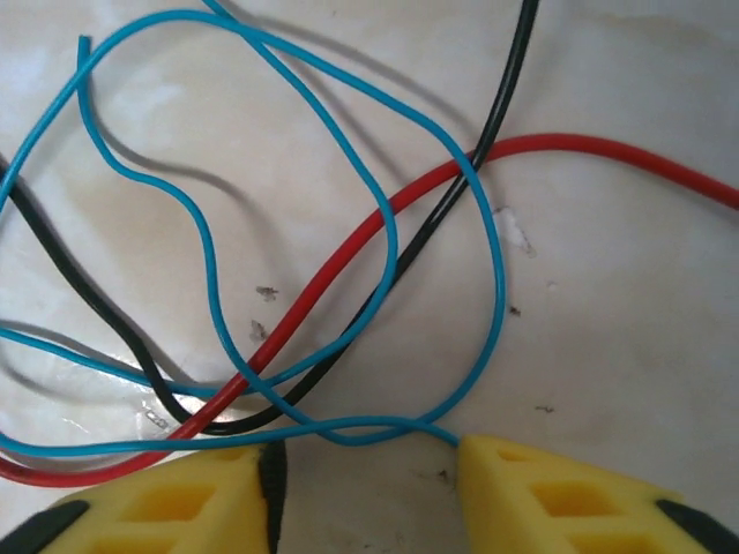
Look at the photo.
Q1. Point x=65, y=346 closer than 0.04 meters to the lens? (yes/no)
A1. no

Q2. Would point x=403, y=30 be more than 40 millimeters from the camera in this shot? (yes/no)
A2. yes

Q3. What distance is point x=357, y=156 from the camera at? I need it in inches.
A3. 3.6 inches from the camera.

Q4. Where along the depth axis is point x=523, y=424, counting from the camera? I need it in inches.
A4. The camera is 3.6 inches from point x=523, y=424.

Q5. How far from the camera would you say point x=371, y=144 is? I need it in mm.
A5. Looks like 92 millimeters.

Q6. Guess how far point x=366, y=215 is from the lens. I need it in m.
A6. It's 0.093 meters away.

